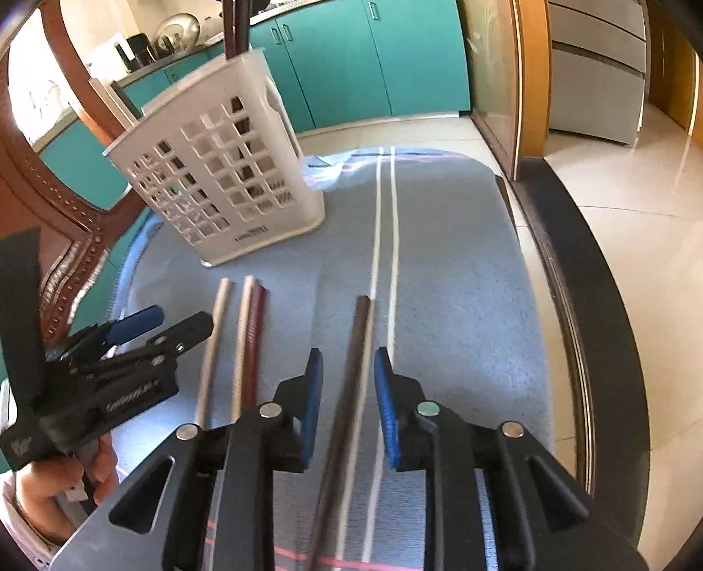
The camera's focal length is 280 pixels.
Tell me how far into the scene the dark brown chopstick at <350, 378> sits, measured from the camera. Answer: Approximately 6 in.
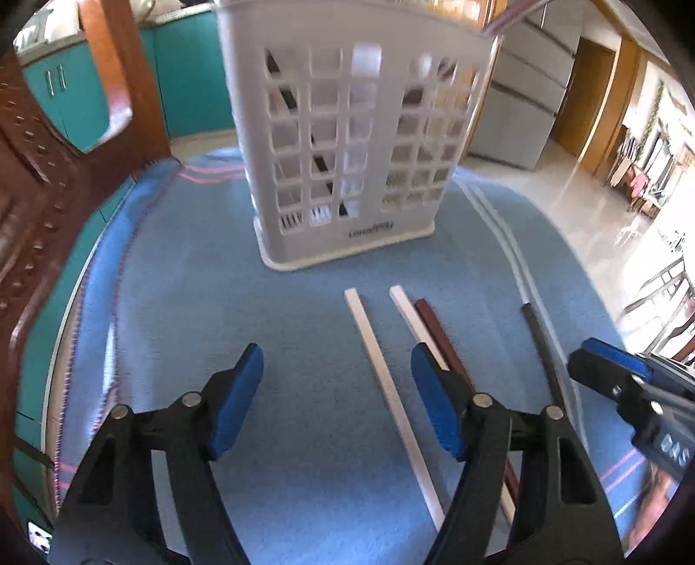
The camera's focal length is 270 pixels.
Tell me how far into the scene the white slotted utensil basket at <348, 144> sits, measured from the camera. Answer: Approximately 4 in.
